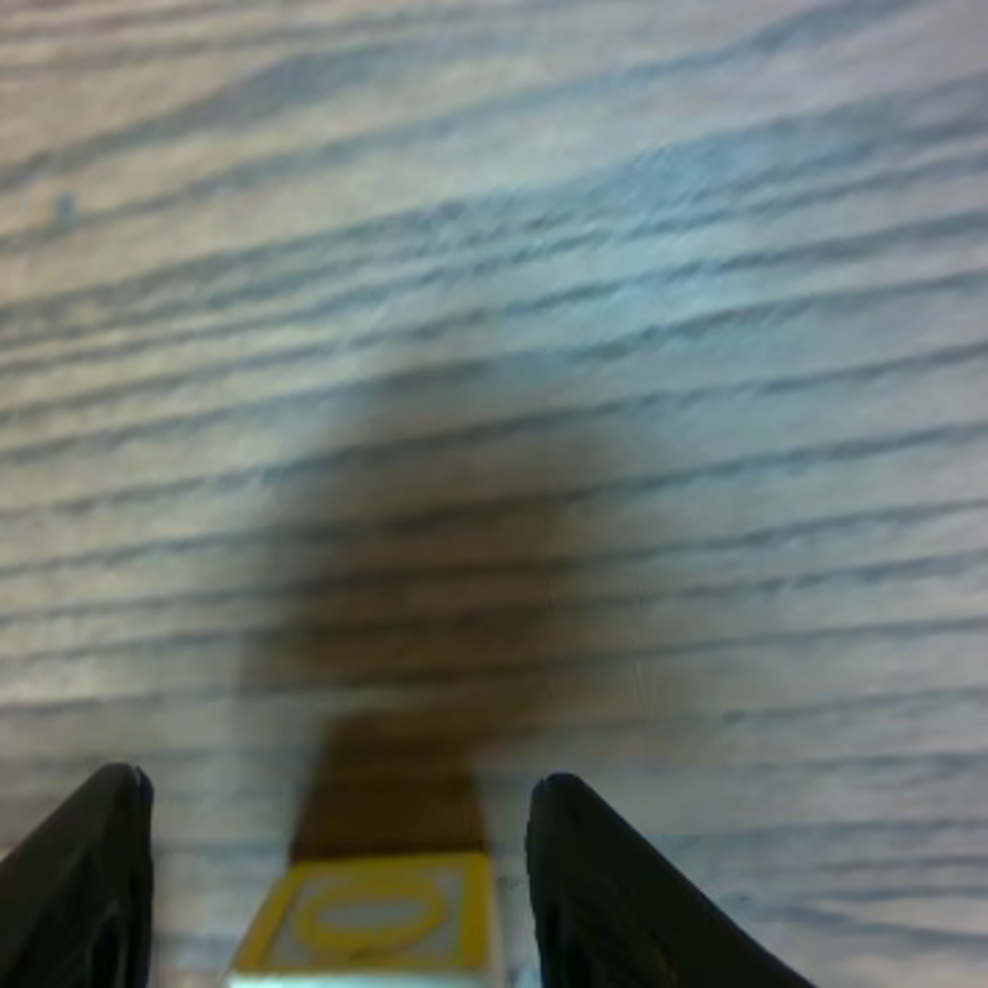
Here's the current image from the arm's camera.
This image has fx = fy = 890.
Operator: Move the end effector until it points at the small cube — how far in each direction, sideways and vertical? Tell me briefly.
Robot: 0.002 m to the right and 0.020 m down, roughly.
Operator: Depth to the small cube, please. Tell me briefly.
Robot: Its depth is about 0.106 m.
